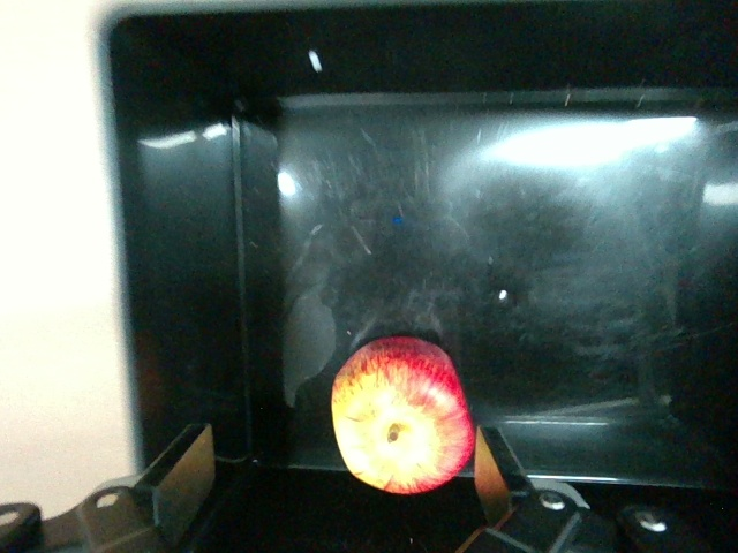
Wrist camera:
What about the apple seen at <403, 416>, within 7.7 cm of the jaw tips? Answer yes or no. yes
